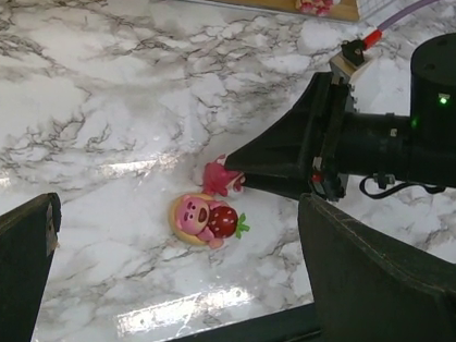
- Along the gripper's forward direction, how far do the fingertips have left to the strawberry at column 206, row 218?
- Approx. 133 mm.
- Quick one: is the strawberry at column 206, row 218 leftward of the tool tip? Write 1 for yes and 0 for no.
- 0
